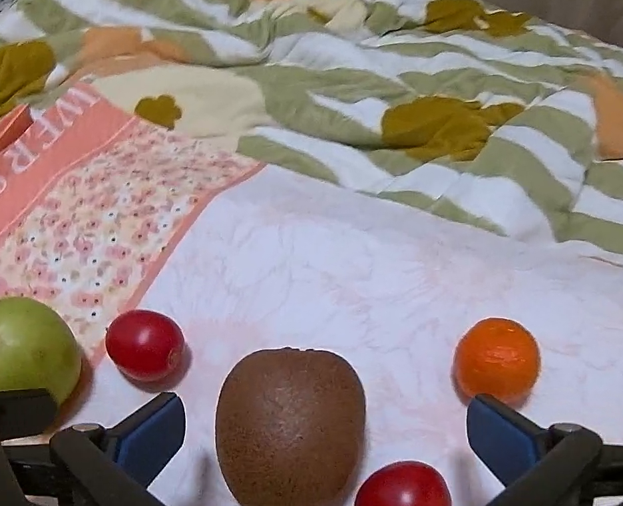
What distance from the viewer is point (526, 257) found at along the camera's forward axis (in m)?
0.260

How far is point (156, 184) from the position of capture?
0.962ft

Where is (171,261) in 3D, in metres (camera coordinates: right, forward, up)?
(-0.072, 0.249, -0.004)

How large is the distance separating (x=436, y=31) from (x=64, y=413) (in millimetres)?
941

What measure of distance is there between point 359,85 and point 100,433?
0.677 meters

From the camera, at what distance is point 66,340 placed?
186mm

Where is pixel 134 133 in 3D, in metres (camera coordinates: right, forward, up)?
(-0.135, 0.356, 0.092)

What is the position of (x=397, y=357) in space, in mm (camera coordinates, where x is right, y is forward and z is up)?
(38, 211, -46)

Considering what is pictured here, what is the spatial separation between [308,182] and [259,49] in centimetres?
56.4

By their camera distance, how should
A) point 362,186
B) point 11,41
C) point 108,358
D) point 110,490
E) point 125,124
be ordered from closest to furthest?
point 110,490
point 108,358
point 125,124
point 362,186
point 11,41

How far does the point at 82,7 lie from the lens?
2.791ft

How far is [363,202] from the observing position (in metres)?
0.306

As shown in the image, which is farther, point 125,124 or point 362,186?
point 362,186

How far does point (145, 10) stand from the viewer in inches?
32.38

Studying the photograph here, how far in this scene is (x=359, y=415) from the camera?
0.164m

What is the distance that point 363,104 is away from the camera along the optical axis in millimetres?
665

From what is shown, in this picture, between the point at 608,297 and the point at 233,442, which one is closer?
the point at 233,442

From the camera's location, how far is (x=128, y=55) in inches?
29.68

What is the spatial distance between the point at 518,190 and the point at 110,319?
0.433 metres

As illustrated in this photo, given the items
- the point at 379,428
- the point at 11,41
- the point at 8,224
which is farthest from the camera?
the point at 11,41

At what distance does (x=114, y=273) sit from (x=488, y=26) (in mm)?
980

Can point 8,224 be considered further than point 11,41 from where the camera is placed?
No

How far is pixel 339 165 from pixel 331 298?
39.7cm
